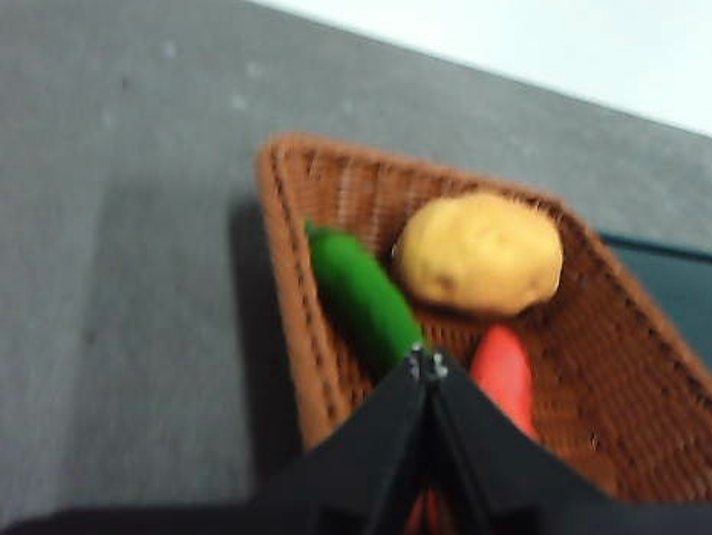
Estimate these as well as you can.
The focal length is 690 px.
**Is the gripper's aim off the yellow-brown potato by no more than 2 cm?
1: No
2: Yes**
1

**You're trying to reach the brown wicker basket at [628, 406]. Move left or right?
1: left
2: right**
2

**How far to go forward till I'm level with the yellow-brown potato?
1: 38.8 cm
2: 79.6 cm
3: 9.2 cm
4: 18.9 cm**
4

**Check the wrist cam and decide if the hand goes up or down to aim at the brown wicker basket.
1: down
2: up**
1

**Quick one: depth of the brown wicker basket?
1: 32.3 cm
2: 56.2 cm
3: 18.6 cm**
1

